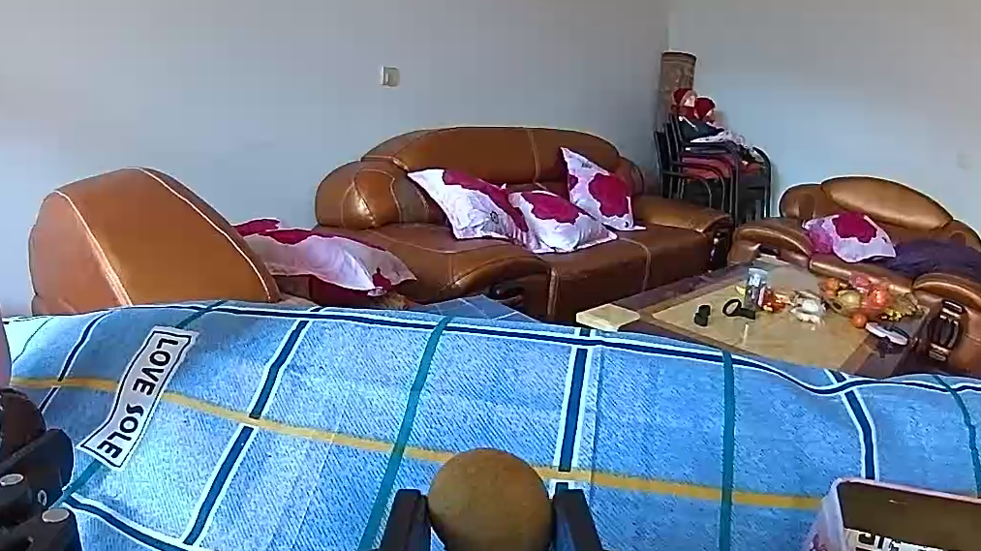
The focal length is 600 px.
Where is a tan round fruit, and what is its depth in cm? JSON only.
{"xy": [489, 509], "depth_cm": 10.7}
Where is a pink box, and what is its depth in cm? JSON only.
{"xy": [866, 505], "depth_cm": 22.1}
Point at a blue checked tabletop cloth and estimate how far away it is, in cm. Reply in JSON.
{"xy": [291, 422], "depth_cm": 28.9}
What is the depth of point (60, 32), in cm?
145.3
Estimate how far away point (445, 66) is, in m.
2.695
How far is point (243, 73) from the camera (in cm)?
202.5
